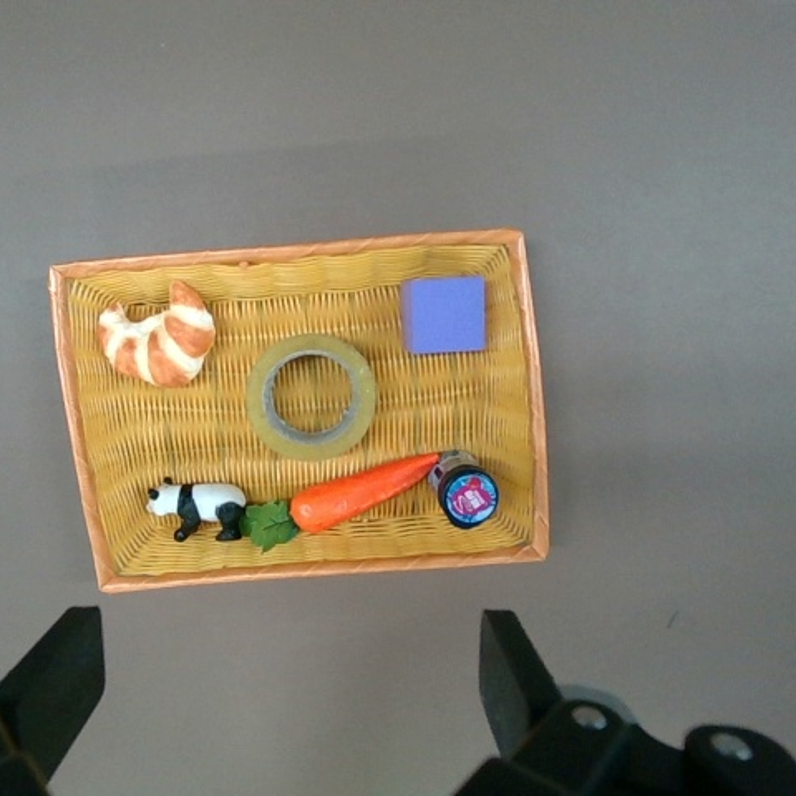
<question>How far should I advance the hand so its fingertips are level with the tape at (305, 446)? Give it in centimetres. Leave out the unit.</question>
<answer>39.6</answer>
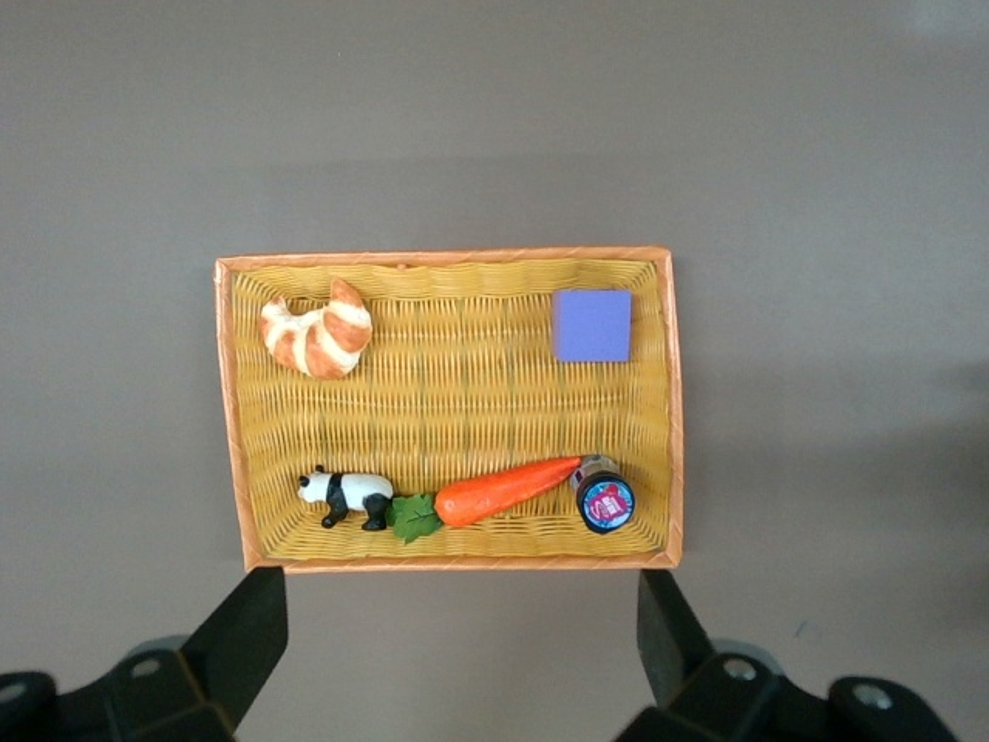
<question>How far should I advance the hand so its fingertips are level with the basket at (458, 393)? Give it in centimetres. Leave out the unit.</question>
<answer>41.7</answer>
